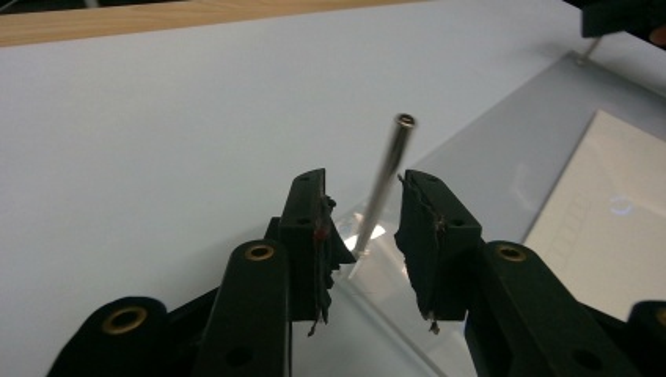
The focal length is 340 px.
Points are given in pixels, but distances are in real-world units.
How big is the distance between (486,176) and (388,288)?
0.098m

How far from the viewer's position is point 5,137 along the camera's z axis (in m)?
0.157

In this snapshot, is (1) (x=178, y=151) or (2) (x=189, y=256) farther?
(1) (x=178, y=151)

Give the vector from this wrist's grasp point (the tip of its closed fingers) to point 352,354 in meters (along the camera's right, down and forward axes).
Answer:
(-0.003, 0.057, 0.009)

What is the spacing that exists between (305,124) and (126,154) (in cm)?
9.3

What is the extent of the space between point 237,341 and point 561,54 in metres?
0.402

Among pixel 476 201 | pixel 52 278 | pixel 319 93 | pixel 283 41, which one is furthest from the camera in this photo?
pixel 283 41

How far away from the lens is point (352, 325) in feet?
0.416

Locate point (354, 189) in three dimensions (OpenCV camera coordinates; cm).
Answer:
(1.1, 0.0, 17.1)

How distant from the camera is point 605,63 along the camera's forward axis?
1.106ft

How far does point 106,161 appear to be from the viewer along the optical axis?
15.7 cm

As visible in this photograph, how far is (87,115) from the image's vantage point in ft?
0.572

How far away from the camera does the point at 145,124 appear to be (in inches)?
6.95

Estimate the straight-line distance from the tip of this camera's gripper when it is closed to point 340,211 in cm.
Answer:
5.1

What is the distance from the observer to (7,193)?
13.8cm

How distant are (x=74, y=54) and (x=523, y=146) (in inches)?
11.27

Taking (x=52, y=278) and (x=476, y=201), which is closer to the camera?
(x=52, y=278)

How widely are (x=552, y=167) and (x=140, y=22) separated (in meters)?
0.325

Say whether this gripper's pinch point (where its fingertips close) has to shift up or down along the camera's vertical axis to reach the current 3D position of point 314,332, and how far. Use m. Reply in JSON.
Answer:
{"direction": "down", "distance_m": 0.050}

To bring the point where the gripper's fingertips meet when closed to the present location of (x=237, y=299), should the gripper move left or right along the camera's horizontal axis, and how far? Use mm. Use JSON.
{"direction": "left", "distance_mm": 26}

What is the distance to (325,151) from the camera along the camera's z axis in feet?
0.611

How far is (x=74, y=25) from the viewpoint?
0.258 meters

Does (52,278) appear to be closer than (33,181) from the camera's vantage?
Yes

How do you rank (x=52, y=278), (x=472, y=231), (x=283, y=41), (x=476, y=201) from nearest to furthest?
(x=472, y=231) < (x=52, y=278) < (x=476, y=201) < (x=283, y=41)

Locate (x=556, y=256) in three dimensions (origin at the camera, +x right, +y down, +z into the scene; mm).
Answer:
(109, 33, 164)

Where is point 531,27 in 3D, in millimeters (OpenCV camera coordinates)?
(217, -177, 370)

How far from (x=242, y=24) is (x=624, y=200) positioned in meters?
0.286
